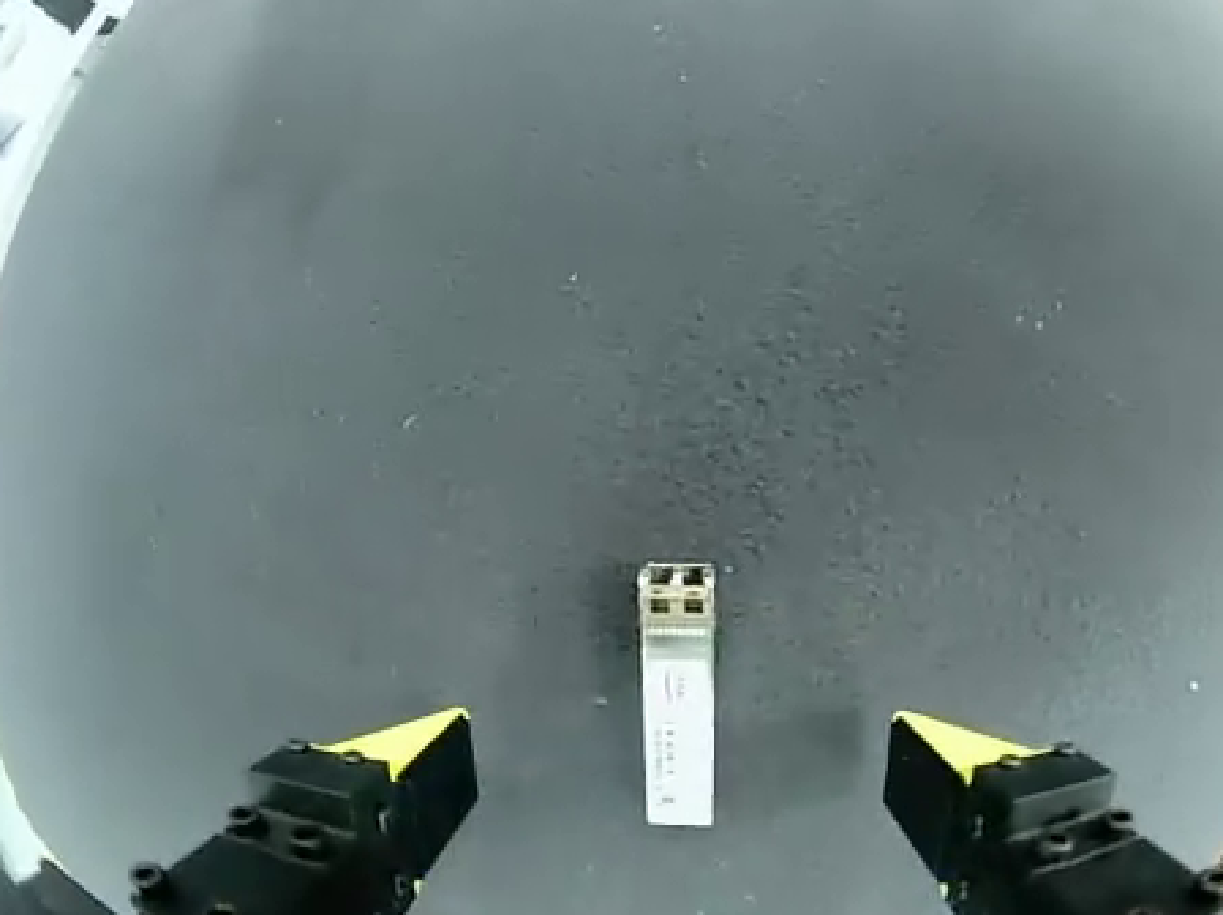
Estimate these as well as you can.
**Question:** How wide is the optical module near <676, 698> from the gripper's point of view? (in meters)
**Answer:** 0.013

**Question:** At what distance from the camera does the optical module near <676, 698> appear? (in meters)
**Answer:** 0.104

